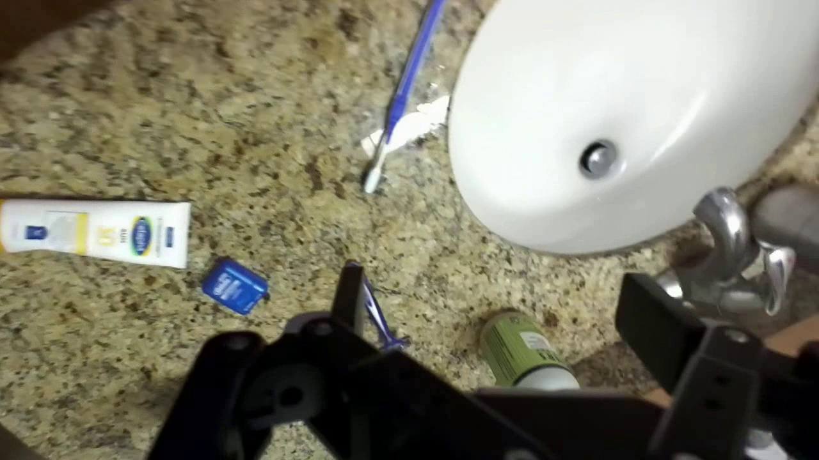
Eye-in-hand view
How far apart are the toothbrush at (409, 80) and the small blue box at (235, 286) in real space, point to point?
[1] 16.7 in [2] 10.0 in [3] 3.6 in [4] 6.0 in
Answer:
2
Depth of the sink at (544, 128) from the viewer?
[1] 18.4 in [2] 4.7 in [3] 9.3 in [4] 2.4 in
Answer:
1
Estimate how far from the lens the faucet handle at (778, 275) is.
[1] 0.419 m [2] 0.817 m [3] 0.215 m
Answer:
1
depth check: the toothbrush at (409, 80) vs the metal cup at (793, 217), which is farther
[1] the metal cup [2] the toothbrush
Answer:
1
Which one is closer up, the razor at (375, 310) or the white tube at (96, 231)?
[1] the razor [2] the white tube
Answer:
2
